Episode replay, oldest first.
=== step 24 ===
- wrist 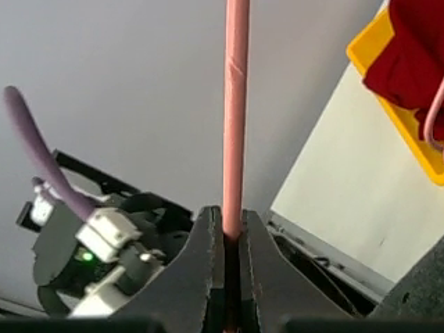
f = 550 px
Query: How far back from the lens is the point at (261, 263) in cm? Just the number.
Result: 9.4
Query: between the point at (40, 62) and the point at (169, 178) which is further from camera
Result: point at (169, 178)
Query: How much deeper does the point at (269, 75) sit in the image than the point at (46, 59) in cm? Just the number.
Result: 17.7
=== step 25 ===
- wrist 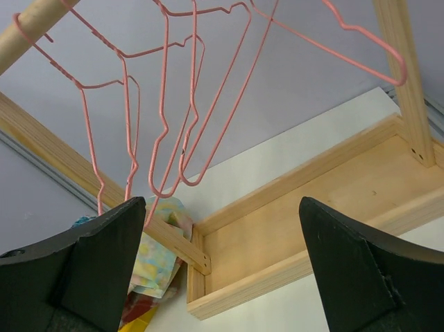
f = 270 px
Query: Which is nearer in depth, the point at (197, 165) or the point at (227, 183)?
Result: point at (227, 183)
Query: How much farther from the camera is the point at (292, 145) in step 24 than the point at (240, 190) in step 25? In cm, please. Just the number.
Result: 27.9
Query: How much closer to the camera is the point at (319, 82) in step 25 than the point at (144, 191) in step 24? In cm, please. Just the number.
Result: 18.9
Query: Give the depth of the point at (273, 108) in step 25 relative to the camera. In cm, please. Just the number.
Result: 83.5
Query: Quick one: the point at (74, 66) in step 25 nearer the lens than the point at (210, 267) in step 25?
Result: no
